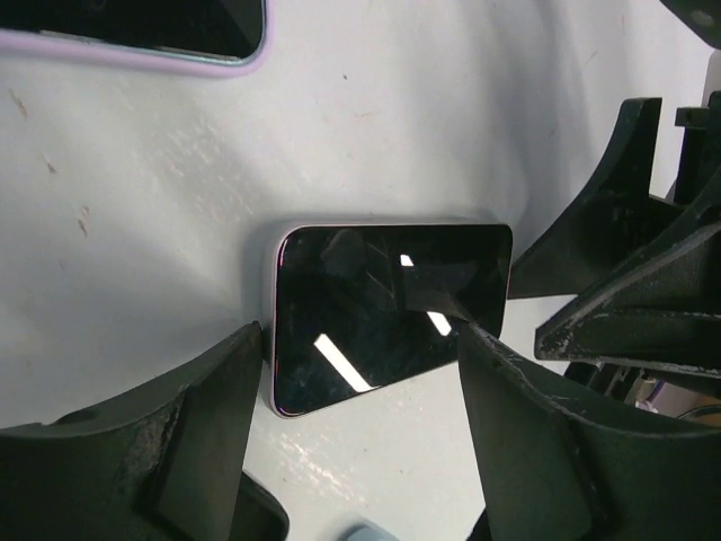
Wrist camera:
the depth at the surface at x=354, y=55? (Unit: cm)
16.1 centimeters
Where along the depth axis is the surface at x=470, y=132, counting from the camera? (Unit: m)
0.209 meters
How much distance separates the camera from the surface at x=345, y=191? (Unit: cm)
17.0 centimeters
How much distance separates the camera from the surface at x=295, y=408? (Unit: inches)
6.3 inches
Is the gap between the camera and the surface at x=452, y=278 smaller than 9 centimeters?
no
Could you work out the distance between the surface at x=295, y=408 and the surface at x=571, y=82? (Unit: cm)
23.9 centimeters
